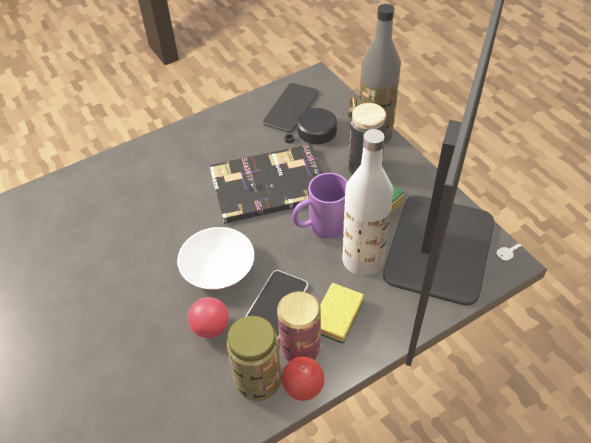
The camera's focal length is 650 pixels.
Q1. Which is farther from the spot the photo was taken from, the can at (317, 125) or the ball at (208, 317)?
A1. The can.

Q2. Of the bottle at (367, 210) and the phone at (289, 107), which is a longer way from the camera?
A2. The phone.

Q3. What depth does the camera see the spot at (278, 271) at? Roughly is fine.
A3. 115 centimetres.

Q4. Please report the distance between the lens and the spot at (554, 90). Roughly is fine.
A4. 274 centimetres.

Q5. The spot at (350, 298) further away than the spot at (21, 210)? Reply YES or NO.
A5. NO.

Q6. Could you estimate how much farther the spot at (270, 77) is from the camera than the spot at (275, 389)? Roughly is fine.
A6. 185 centimetres.

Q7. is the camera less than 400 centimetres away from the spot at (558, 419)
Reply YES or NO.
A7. YES.

